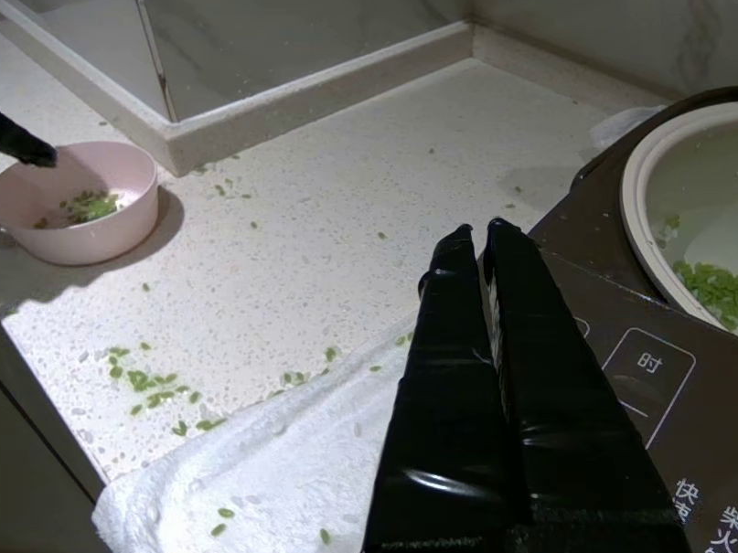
> Determine whether the point at (615, 253) is positioned at a distance of less than 10 centimetres from the camera. Write 1 for yes and 0 for no.
0
> how far away is the point at (666, 434) from the camera in this shot
I need it in cm. Tell me briefly.
12.9 centimetres, roughly.
> I'd like to know how much farther the point at (311, 465) is than the point at (625, 154) from where the camera is. I need it in cm. Tell me briefly.
I'd say 5.5 centimetres.
> Measure how far the point at (710, 167) and the point at (124, 359) are from each other. I need it in cm. Tell me briefly.
approx 38.0 centimetres
> how far away is the point at (710, 167) from the camera in this shot
I need it in cm. Tell me briefly.
Roughly 30.6 centimetres from the viewpoint.
